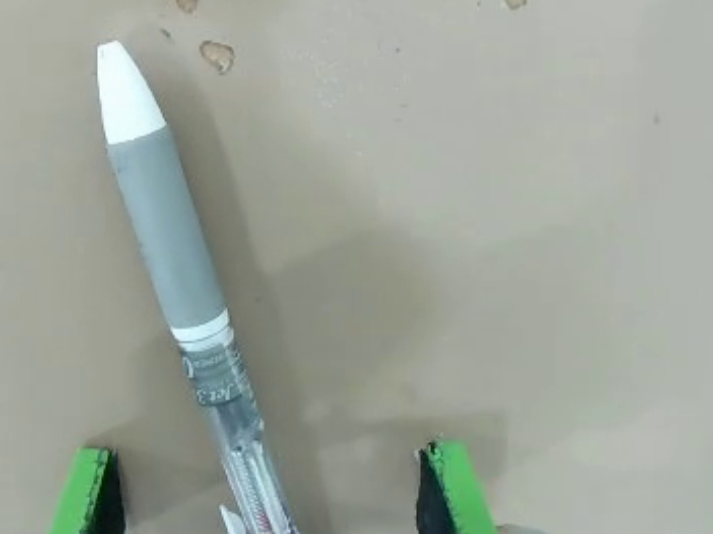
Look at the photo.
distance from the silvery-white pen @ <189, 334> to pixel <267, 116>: 41 millimeters
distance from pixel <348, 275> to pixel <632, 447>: 85 millimeters
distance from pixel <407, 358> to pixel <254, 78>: 62 millimeters
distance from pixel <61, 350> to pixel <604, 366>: 114 millimeters
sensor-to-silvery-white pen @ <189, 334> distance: 128 millimeters
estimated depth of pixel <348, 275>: 138 millimeters
